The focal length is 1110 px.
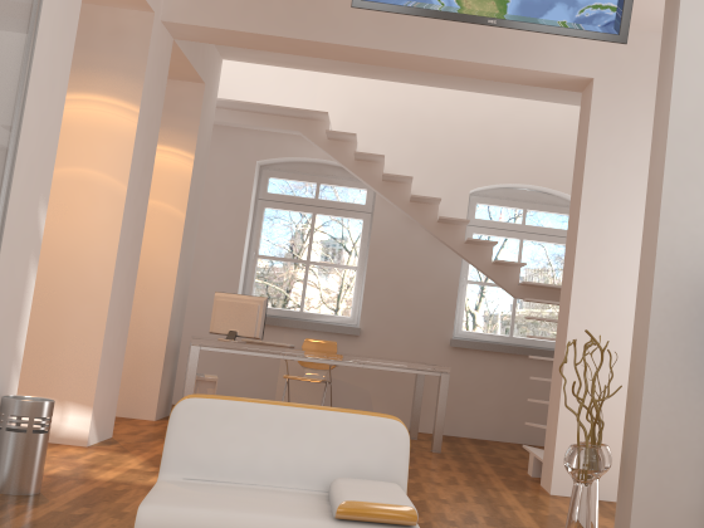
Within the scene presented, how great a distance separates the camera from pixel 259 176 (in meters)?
12.3

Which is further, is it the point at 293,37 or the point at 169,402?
the point at 169,402

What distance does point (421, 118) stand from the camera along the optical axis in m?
12.0

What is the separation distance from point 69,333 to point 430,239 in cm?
499

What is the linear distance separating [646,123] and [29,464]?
4.77m

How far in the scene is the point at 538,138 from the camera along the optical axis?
469 inches

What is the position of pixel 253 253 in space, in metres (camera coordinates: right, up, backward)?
(-1.05, 0.12, -12.20)

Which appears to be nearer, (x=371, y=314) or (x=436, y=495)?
(x=436, y=495)

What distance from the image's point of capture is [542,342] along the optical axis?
1209 cm

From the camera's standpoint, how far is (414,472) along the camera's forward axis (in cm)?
824

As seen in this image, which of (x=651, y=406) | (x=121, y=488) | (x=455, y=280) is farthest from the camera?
(x=455, y=280)

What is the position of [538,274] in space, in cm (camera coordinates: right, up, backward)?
(235, -14, -1390)

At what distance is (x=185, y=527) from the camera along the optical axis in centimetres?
361

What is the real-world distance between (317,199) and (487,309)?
115 inches

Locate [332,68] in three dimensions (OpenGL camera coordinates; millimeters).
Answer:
(-183, 1853, -10548)

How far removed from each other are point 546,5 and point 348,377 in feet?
22.7

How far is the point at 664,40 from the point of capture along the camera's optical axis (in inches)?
227

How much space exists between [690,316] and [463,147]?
671cm

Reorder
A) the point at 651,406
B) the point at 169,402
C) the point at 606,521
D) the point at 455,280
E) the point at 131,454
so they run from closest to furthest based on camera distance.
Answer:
1. the point at 651,406
2. the point at 606,521
3. the point at 131,454
4. the point at 169,402
5. the point at 455,280

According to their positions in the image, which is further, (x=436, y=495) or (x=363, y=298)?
(x=363, y=298)

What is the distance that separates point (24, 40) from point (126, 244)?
2688 millimetres

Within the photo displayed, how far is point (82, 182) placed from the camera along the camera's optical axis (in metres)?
7.80

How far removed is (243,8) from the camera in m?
8.05
